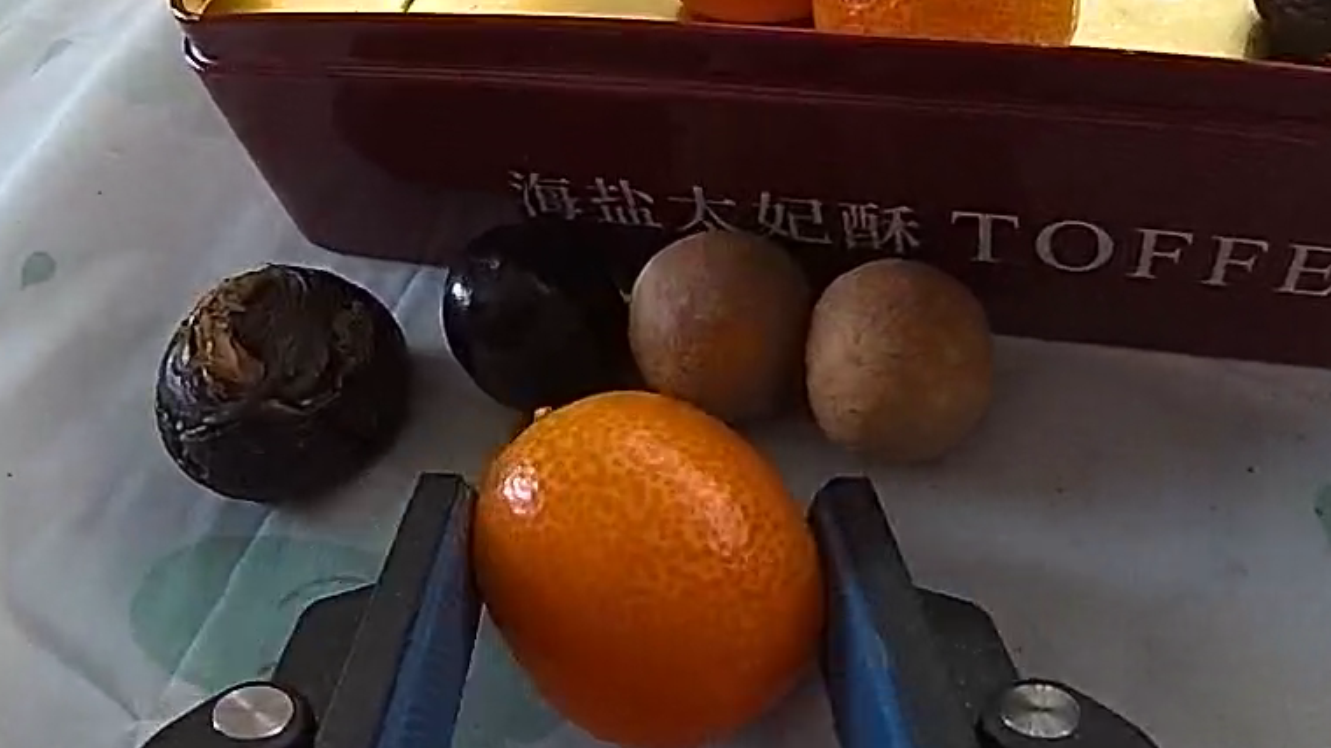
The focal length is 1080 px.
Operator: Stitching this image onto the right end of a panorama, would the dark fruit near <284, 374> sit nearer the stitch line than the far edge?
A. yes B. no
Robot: A
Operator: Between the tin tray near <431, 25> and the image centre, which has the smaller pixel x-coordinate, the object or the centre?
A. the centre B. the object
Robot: B
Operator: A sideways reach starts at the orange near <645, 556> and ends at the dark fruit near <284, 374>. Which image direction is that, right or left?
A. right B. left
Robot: B
